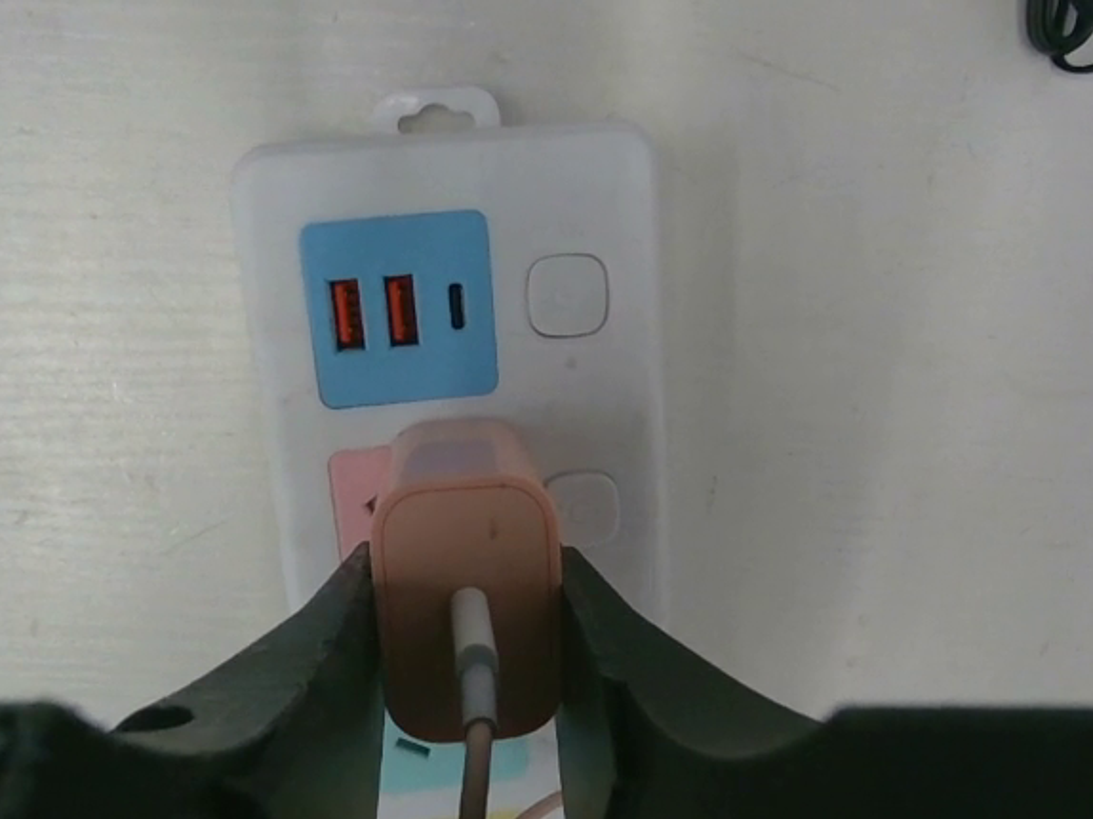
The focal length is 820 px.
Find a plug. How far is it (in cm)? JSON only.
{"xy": [465, 522], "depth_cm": 11.3}
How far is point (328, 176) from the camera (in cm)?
14.3
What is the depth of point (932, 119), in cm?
17.5
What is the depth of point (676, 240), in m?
0.177
